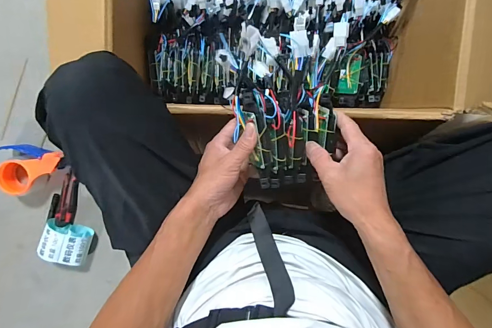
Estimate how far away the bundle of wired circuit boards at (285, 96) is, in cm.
45.8
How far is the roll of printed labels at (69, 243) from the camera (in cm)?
80.4
